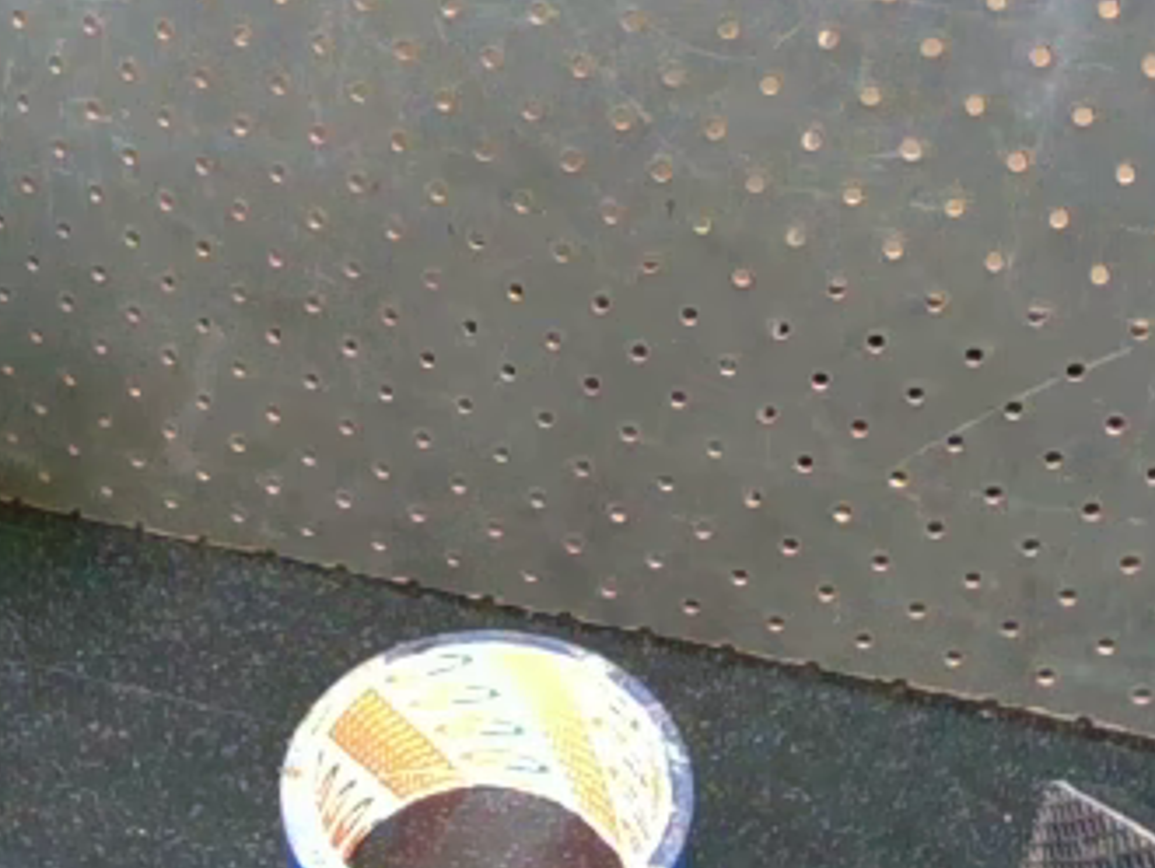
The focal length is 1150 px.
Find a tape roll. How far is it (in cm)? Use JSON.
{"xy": [484, 775], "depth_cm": 29.0}
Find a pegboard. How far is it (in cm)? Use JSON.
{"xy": [929, 299], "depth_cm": 31.2}
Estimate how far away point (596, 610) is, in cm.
37.1
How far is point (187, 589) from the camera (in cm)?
38.1
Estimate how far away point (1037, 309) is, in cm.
30.5
